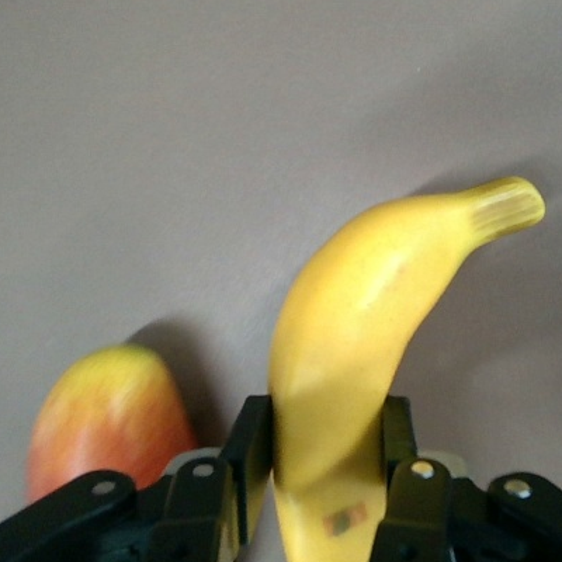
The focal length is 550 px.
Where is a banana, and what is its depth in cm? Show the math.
Location: (356, 305)
Edges: (280, 525), (445, 195)
Size in pixels = √((445 − 280)² + (525 − 195)²) = 369 px
True size ≈ 10.5 cm
Depth = focal length × true size / size in pixels = 550 × 10.5 / 369 = 15.7 cm
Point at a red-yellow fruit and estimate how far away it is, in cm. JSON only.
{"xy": [103, 417], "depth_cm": 19.2}
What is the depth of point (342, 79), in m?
0.218
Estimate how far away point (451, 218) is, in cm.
15.9
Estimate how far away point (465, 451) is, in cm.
21.6
